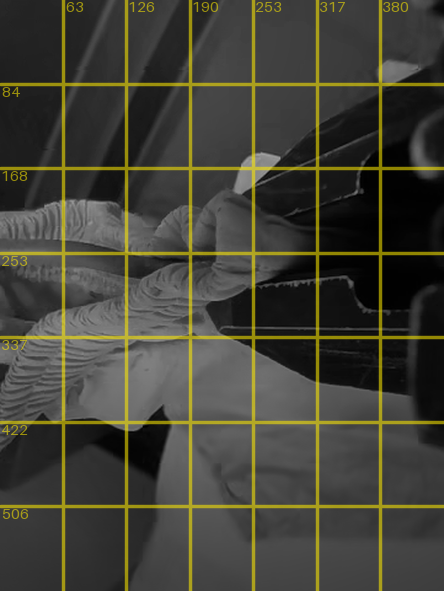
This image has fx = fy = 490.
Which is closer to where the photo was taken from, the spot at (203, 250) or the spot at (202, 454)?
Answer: spot at (203, 250)
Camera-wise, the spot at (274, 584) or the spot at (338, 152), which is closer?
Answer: spot at (338, 152)
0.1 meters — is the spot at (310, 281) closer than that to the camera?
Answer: yes
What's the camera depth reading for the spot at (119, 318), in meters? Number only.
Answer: 0.087
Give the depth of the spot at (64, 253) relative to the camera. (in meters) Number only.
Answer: 0.087
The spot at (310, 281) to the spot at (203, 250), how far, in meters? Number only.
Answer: 0.019
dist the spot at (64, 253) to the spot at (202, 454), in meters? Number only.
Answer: 0.311
